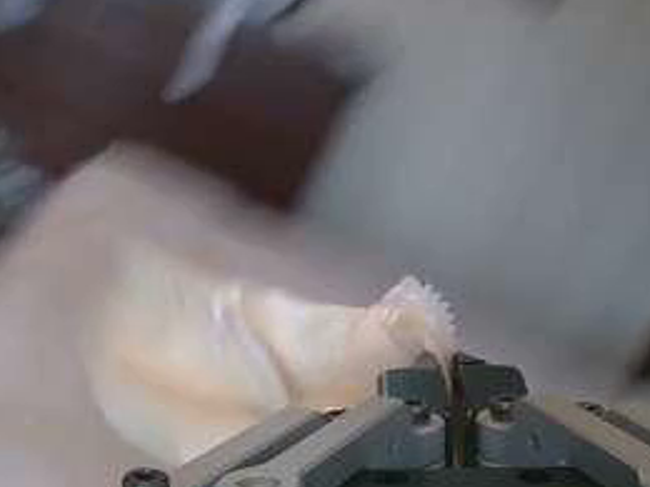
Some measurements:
Give the depth of the spot at pixel (476, 136) relative to the camera.
A) 29.5 feet
B) 18.9 feet
C) 46.3 feet
D) 12.0 feet
Answer: D
Need depth of the spot at pixel (451, 221) from the camera.
A) 45.1 feet
B) 23.6 feet
C) 86.4 feet
D) 12.3 feet
Answer: D
What's the distance to the spot at pixel (368, 241) from the camera position?
A) 12.3 feet
B) 26.2 feet
C) 5.7 feet
D) 2.7 feet
Answer: A
